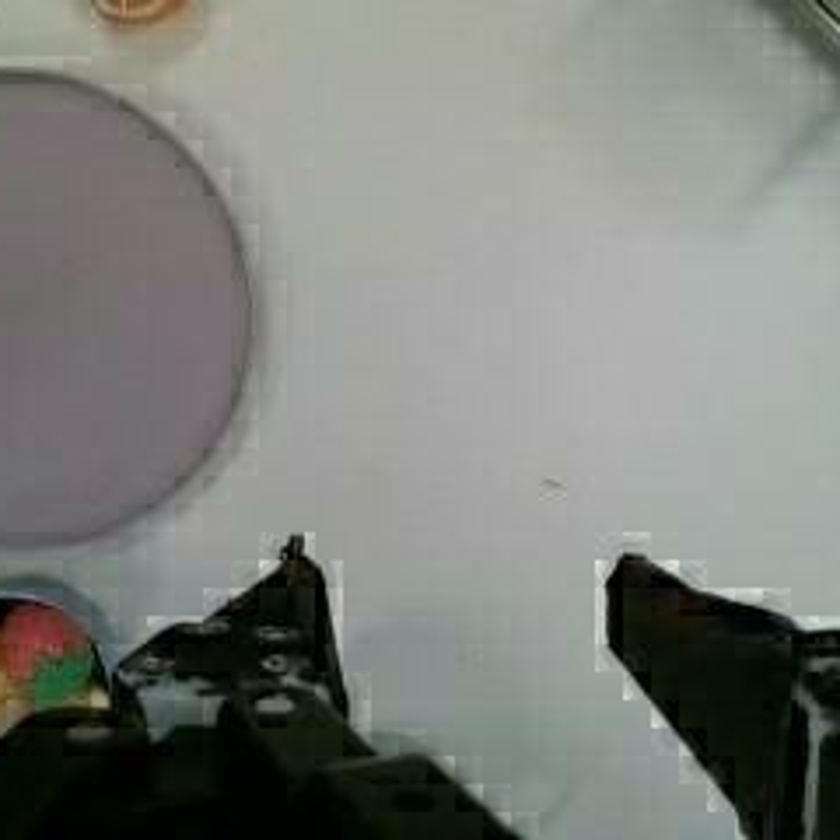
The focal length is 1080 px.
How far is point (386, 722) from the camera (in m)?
0.51
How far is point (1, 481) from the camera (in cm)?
49.4
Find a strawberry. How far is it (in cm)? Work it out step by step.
Position in the image: (47, 652)
Endpoints: (14, 682), (73, 623)
Span in pixels = √((73 - 14)² + (682 - 623)²) = 83 px
True span ≈ 3.6 cm
Distance = focal length × true span / span in pixels = 1080 × 3.6 / 83 = 46.8 cm
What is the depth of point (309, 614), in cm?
13.8
